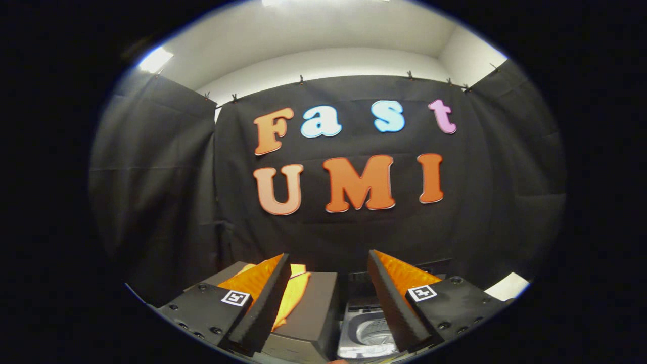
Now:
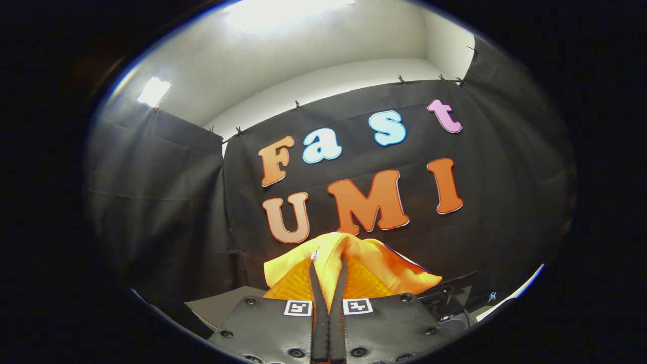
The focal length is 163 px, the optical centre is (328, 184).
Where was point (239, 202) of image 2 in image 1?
[229, 170]
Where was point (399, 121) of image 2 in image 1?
[400, 112]
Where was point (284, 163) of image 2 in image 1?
[280, 133]
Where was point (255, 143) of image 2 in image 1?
[251, 111]
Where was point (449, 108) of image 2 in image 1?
[448, 110]
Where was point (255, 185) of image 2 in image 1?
[247, 153]
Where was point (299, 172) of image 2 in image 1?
[296, 144]
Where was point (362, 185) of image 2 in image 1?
[356, 165]
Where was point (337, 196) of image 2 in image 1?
[332, 172]
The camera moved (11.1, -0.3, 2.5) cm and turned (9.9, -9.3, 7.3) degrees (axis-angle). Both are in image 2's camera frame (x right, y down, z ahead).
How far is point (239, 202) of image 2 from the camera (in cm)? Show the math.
Same point in image 1: (229, 170)
Lens distortion: too large to triangulate
Estimated depth ~ 96.9 cm
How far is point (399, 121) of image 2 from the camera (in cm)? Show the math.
Same point in image 1: (400, 112)
Lens distortion: too large to triangulate
Estimated depth ~ 84.5 cm
